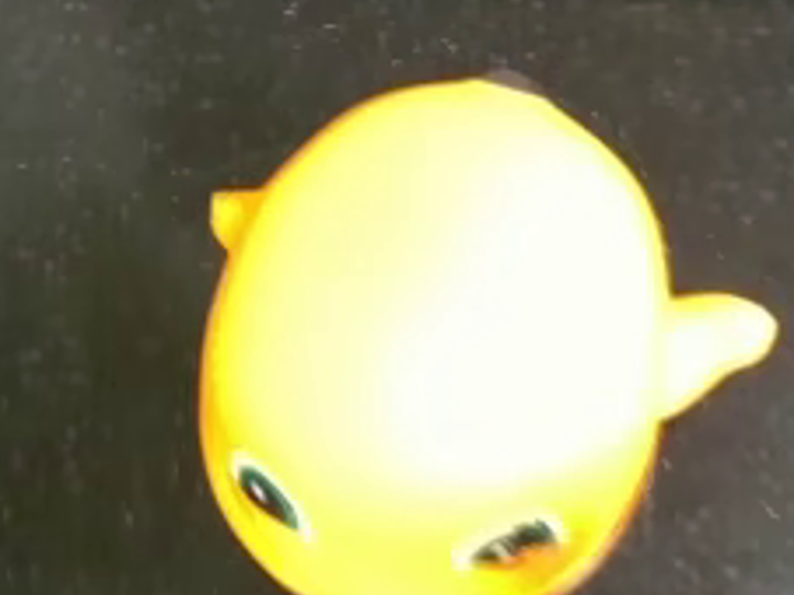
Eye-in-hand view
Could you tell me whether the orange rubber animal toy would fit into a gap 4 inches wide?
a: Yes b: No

a: Yes

